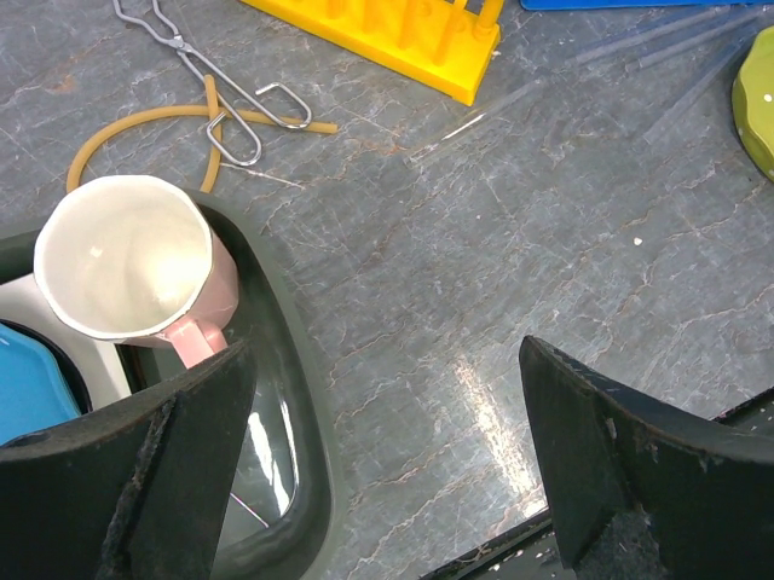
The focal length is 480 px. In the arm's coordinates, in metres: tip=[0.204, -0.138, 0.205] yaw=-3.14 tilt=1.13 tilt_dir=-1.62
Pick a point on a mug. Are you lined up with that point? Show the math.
Mug: at (133, 268)
Where the gripper would land if lowered straight down: (362, 386)
Gap right in the picture ~ -0.133 m
Gap up in the picture ~ 0.060 m
Picture right, in the arm's axes = (cos(yaw), sin(yaw)) = (cos(-3.14), sin(-3.14)) = (-1.000, -0.002)
Picture up, in the arm's axes = (-sin(yaw), cos(yaw)) = (0.002, -1.000)
Move = gap right * picture right + gap up * picture up = -0.133 * (-1.000, -0.002) + 0.060 * (0.002, -1.000) = (0.133, -0.060) m
Target = tip + move = (0.204, -0.138) + (0.133, -0.060) = (0.337, -0.198) m
Length of the move = sqrt(0.133**2 + (-0.060)**2) = 0.146 m
Lined up (within 0.02 m)? 0.146 >= 0.02, so no
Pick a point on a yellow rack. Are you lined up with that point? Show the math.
Yellow rack: at (437, 42)
Where the gripper would land if lowered straight down: (362, 386)
Gap right in the picture ~ 0.057 m
Gap up in the picture ~ 0.281 m
Picture right, in the arm's axes = (cos(yaw), sin(yaw)) = (cos(-3.14), sin(-3.14)) = (-1.000, -0.002)
Picture up, in the arm's axes = (-sin(yaw), cos(yaw)) = (0.002, -1.000)
Move = gap right * picture right + gap up * picture up = 0.057 * (-1.000, -0.002) + 0.281 * (0.002, -1.000) = (-0.056, -0.281) m
Target = tip + move = (0.204, -0.138) + (-0.056, -0.281) = (0.148, -0.419) m
Length of the move = sqrt((-0.056)**2 + (-0.281)**2) = 0.287 m
Lined up (within 0.02 m)? 0.287 >= 0.02, so no
